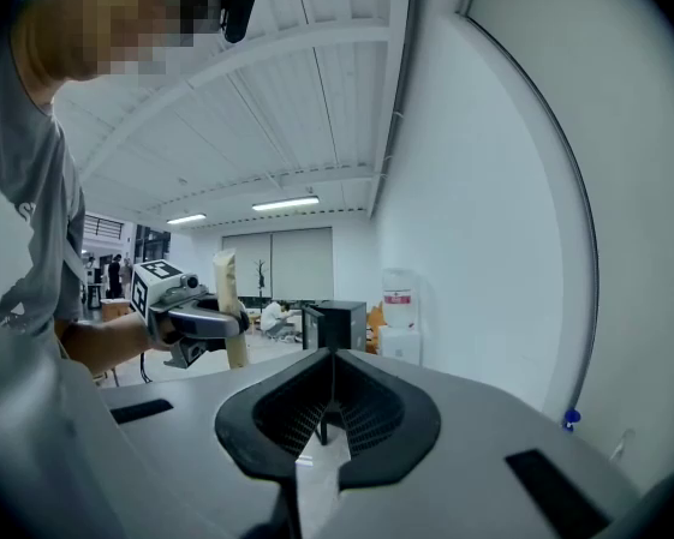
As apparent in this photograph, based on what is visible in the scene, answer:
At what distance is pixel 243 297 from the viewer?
4.404 m

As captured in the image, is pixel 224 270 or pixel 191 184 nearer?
pixel 224 270

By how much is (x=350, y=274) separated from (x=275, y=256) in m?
1.903

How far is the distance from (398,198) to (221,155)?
2.311 metres

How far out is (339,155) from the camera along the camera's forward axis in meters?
2.165

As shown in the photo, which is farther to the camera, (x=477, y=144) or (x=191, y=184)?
(x=191, y=184)

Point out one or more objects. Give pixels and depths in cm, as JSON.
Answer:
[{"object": "packet", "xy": [226, 307], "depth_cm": 21.0}]

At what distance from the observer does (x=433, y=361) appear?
1.051 m

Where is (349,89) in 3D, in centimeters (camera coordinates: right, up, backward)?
(11.1, 157.7, -117.4)

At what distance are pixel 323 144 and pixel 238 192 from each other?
1665mm

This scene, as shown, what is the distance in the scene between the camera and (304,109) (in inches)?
54.57

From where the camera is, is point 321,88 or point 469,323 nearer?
point 469,323

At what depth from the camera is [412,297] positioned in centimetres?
127.5

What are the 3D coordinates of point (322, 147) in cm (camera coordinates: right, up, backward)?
(-17.8, 152.3, -197.9)

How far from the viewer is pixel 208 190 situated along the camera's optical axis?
8.816ft

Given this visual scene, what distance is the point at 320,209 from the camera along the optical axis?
4.097m

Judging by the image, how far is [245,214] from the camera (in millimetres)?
3988

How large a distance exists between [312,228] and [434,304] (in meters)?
3.654
